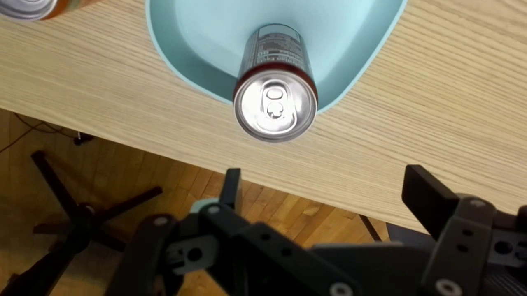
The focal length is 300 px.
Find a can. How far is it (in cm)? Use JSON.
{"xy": [275, 100], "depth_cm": 18.5}
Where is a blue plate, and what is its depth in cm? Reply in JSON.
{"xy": [200, 29], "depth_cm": 26.6}
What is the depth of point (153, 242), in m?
0.097
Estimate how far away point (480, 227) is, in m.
0.097
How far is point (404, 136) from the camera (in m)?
0.323
